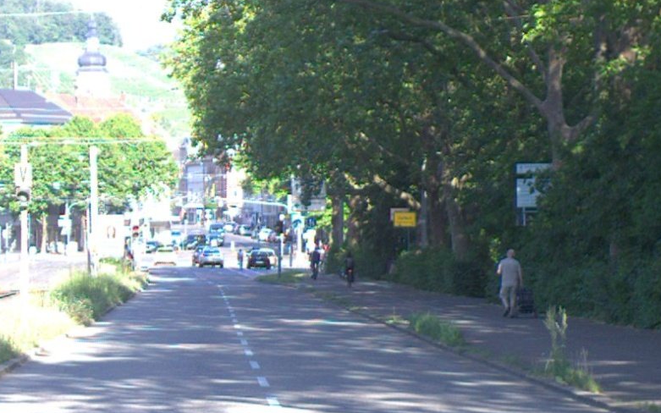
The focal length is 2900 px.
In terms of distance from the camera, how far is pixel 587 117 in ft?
251

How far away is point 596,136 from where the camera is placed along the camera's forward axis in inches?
2999

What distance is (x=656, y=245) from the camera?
211ft

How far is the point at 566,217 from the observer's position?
241 ft
